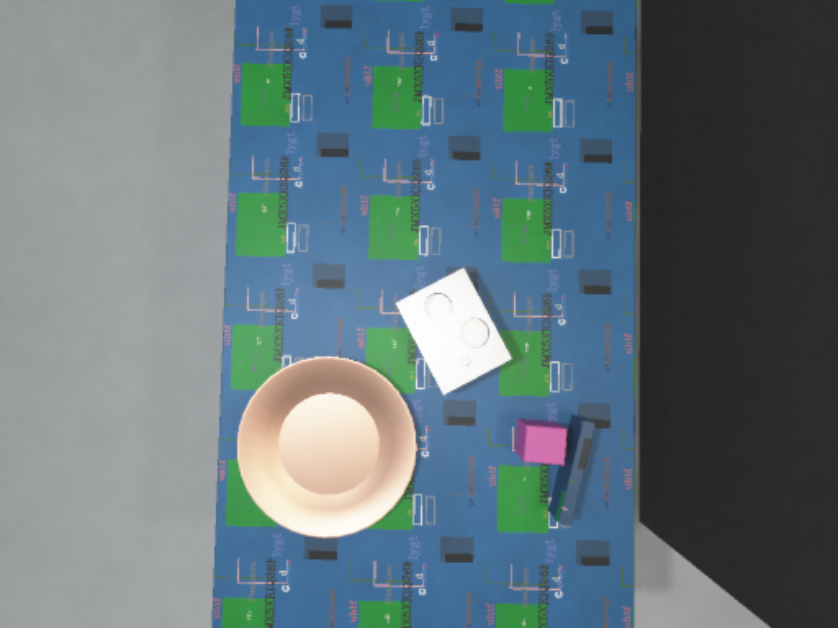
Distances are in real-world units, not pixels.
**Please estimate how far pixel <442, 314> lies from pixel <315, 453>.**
0.265 m.

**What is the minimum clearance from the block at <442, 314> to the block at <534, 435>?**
0.084 m.

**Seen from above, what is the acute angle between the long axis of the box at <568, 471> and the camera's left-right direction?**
76 deg.

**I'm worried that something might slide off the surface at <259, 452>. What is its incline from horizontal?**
24 deg.

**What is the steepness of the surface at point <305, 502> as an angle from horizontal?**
21 deg.

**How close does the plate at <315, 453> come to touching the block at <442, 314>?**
0.051 m.

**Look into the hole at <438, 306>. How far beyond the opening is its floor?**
0.025 m.

